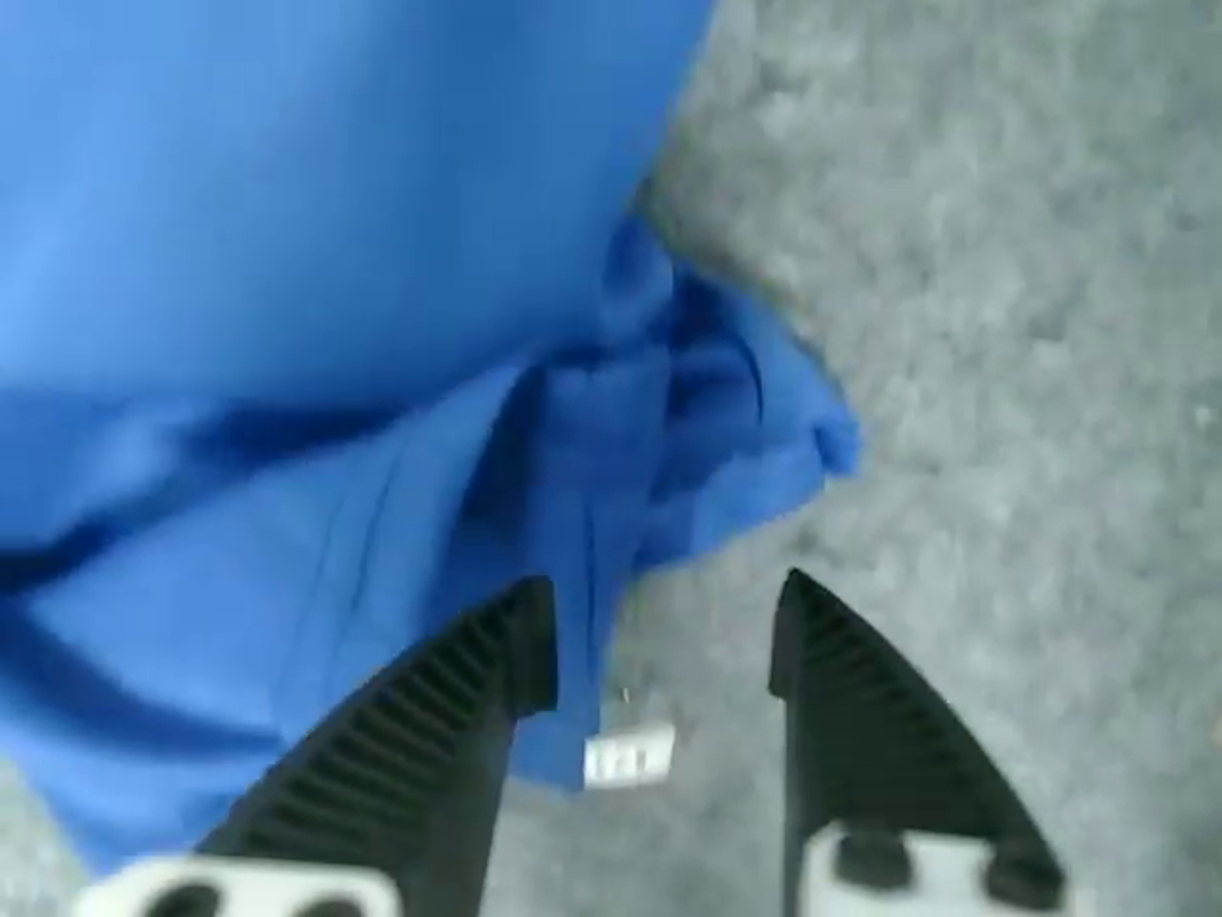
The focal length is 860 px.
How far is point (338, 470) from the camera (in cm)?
18.0
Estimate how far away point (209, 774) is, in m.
0.188
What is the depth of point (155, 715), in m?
0.190
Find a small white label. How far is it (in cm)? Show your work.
Pixel: (621, 759)
Edge pixels: (584, 764), (673, 752)
Size in the image = sqrt((673 - 584)^2 + (764 - 752)^2) = 90 px
Actual size: about 2.0 cm
Depth = focal length * actual size / size in the image = 860 * 2.0 / 90 = 19.1 cm
